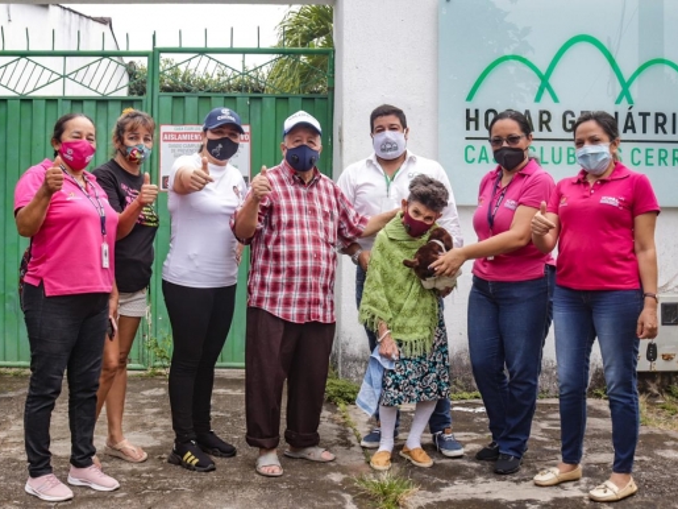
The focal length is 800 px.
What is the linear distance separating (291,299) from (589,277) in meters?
1.44

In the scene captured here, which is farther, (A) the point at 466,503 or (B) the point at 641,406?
(B) the point at 641,406

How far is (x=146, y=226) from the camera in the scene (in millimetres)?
4096

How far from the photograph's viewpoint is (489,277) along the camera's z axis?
423 cm

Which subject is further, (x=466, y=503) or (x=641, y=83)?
(x=641, y=83)

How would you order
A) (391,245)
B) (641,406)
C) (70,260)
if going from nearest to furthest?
(70,260), (391,245), (641,406)

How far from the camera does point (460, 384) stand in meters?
6.14

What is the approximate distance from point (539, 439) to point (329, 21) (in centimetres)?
642

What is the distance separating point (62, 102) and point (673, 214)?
16.2ft

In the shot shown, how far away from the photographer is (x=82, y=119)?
12.1 feet

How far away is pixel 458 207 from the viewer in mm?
6048

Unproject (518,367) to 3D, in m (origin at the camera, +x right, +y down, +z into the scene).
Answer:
(0.92, 0.58, 4.15)

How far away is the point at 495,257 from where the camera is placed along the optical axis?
4199mm

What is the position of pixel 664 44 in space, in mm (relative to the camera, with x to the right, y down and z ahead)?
(2480, -1602, 6152)

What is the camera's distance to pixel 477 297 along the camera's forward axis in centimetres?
435

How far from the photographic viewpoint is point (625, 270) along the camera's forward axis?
12.3 ft

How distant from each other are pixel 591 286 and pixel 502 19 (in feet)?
9.75

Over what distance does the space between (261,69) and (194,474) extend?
354cm

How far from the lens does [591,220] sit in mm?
3779

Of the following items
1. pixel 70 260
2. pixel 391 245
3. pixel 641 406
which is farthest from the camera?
pixel 641 406

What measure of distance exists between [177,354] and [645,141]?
4.02 meters

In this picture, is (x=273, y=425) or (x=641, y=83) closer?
(x=273, y=425)

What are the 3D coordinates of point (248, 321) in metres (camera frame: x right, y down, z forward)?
(-0.47, 0.34, 4.13)
